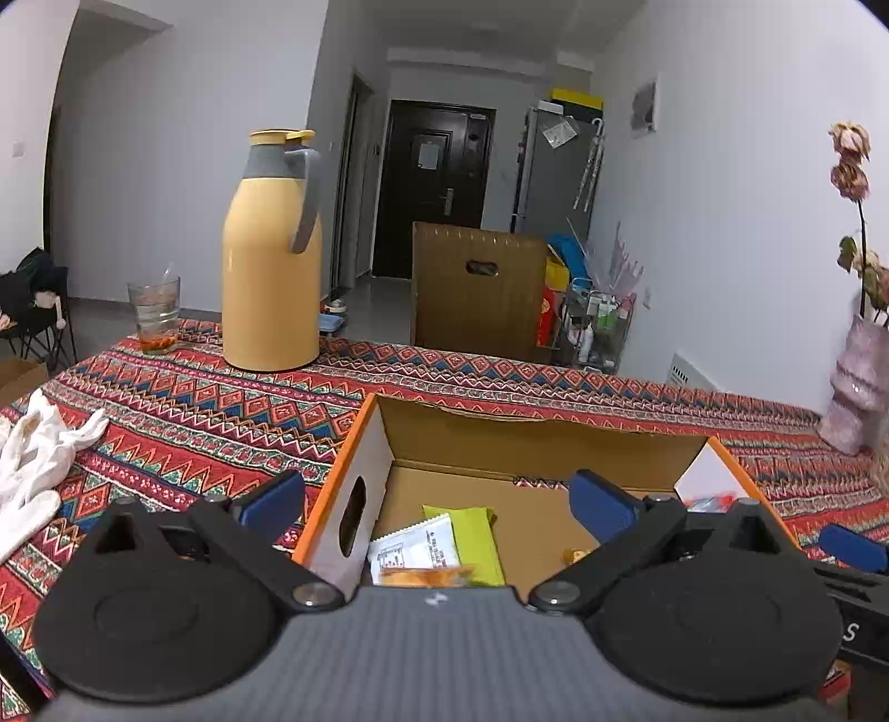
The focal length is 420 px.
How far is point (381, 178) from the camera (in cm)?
433.2
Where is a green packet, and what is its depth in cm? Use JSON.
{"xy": [478, 540], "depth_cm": 25.9}
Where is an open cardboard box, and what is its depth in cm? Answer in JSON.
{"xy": [533, 440], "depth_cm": 34.6}
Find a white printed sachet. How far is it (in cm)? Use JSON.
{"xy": [415, 546], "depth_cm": 24.7}
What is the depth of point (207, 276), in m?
2.609
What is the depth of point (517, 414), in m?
0.485
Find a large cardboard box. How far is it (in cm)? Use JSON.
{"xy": [478, 282], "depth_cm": 111.4}
